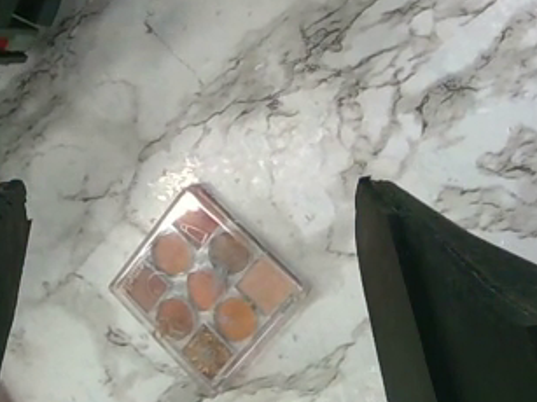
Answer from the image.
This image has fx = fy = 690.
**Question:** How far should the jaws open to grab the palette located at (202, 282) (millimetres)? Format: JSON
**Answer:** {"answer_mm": 70}

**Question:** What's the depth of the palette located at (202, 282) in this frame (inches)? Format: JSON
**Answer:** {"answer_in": 12.2}

